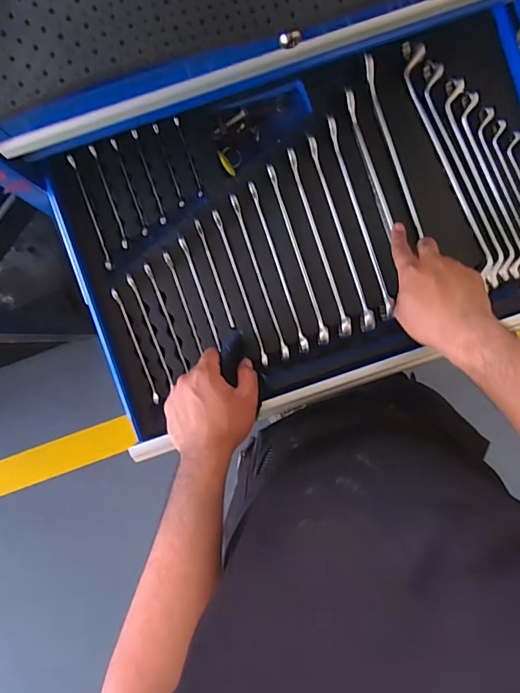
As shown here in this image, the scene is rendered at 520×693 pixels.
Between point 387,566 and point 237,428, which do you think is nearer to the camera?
point 387,566

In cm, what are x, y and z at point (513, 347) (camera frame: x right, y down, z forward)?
(22.6, 0.1, 39.1)

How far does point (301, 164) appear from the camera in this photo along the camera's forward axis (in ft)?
1.750

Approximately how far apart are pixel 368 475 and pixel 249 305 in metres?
0.264

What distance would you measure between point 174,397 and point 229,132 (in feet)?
1.117

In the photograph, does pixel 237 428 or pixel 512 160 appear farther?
pixel 512 160

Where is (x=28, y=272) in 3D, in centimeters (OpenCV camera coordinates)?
(-68.3, -21.8, 129.2)

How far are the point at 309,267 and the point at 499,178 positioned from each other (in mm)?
266

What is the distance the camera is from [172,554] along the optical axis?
1.300ft

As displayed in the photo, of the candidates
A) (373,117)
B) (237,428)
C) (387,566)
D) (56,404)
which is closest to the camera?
(387,566)

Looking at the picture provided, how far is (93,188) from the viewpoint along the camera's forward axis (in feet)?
1.760

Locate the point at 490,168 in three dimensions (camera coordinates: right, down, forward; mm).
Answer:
(288, -223, 549)

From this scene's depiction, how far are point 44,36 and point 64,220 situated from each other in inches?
8.13

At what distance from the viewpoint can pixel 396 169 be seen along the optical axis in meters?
0.535

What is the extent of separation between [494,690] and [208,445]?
1.047 feet

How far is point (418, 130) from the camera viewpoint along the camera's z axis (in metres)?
0.539

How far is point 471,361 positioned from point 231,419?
0.241 meters

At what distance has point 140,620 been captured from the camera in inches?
14.54

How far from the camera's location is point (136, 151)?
0.539 metres

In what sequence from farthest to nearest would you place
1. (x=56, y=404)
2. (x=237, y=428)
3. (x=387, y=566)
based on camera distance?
1. (x=56, y=404)
2. (x=237, y=428)
3. (x=387, y=566)

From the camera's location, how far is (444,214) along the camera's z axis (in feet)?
1.777

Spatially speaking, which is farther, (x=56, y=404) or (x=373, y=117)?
(x=56, y=404)

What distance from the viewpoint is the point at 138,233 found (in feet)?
1.784
